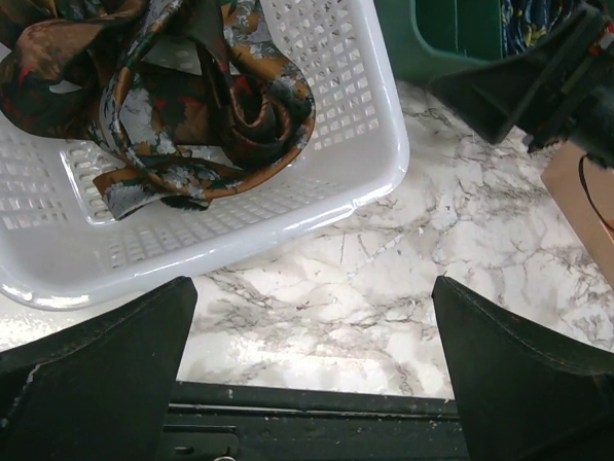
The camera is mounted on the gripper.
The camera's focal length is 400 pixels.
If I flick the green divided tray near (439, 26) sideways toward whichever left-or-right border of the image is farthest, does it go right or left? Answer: left
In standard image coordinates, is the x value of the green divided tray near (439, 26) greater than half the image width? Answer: yes
